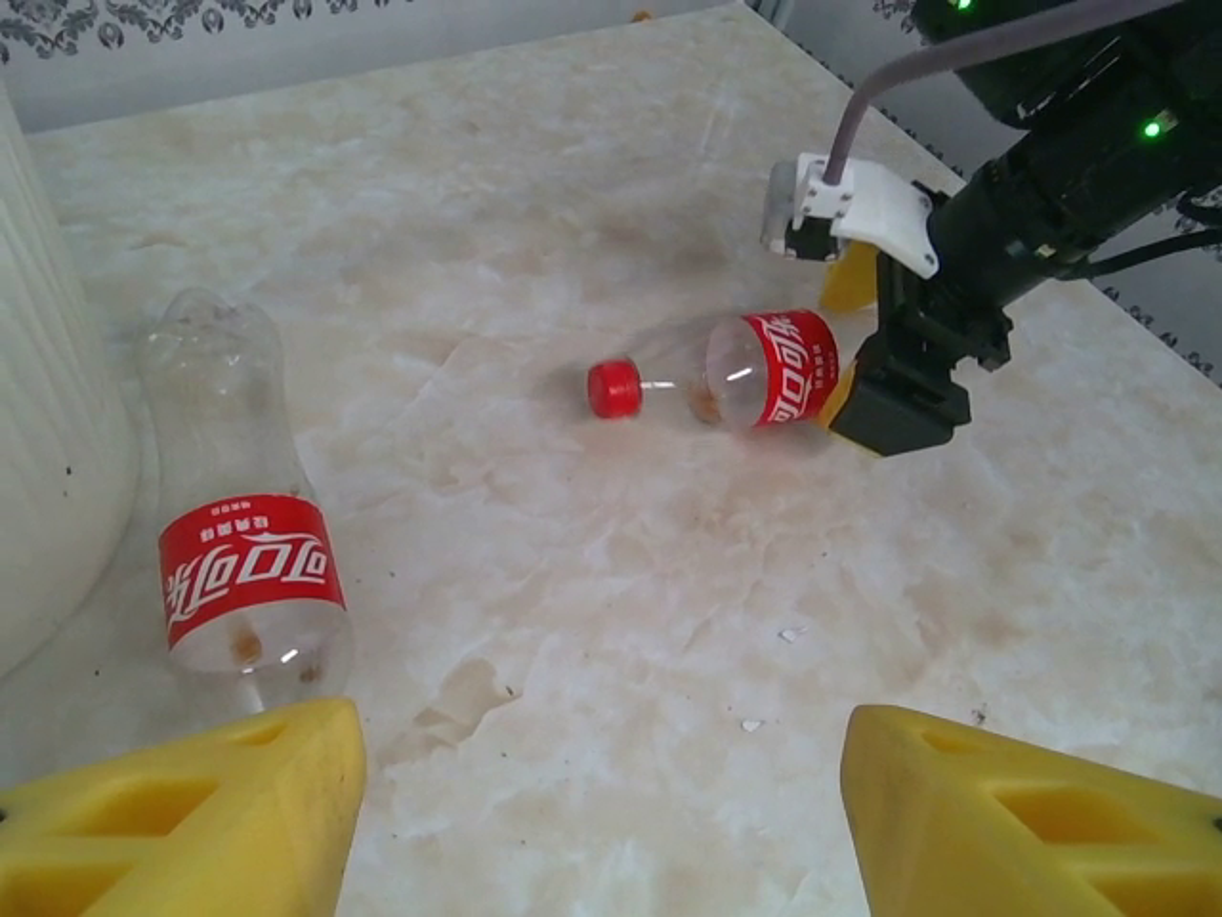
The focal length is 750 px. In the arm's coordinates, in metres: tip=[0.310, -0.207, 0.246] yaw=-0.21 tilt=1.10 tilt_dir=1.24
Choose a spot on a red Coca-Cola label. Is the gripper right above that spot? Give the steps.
Red Coca-Cola label: at (239, 553)
Where the gripper would land: (459, 912)
Offset right in the image ≈ -0.096 m
Offset up in the image ≈ 0.103 m
Image right, in the arm's axes = (cos(yaw), sin(yaw)) = (cos(-0.21), sin(-0.21)) = (0.978, -0.208)
Image up, in the arm's axes = (-sin(yaw), cos(yaw)) = (0.208, 0.978)
Move = offset right · image right + offset up · image up = -0.096 · (0.978, -0.208) + 0.103 · (0.208, 0.978) = (-0.072, 0.121) m
Goal = tip + move = (0.310, -0.207) + (-0.072, 0.121) = (0.238, -0.086) m
Distance to move = √((-0.072)² + 0.121²) = 0.141 m
Lined up (within 0.02 m)? 0.141 ≥ 0.02, so no
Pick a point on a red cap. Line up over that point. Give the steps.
Red cap: at (613, 383)
Where the gripper would land: (459, 912)
Offset right in the image ≈ 0.047 m
Offset up in the image ≈ 0.229 m
Image right, in the arm's axes = (cos(yaw), sin(yaw)) = (cos(-0.21), sin(-0.21)) = (0.978, -0.208)
Image up, in the arm's axes = (-sin(yaw), cos(yaw)) = (0.208, 0.978)
Move = offset right · image right + offset up · image up = 0.047 · (0.978, -0.208) + 0.229 · (0.208, 0.978) = (0.094, 0.214) m
Goal = tip + move = (0.310, -0.207) + (0.094, 0.214) = (0.404, 0.007) m
Distance to move = √(0.094² + 0.214²) = 0.234 m
Already lined up (within 0.02 m)? 0.234 ≥ 0.02, so no
